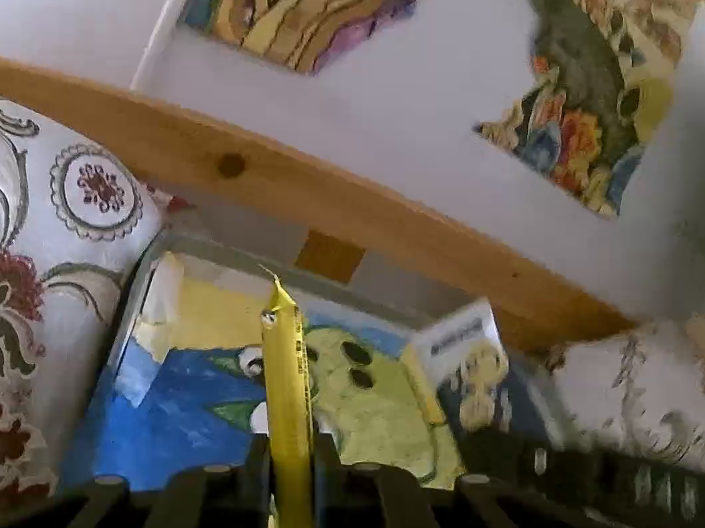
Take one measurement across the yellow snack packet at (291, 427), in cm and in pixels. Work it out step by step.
Physical size ≈ 1.1 cm
Edges: (268, 429), (312, 427)
Apparent size = √((312 − 268)² + (429 − 427)²) = 44 px
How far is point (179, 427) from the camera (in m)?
0.256
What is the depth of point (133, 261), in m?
0.279
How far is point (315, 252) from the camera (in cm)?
41.1
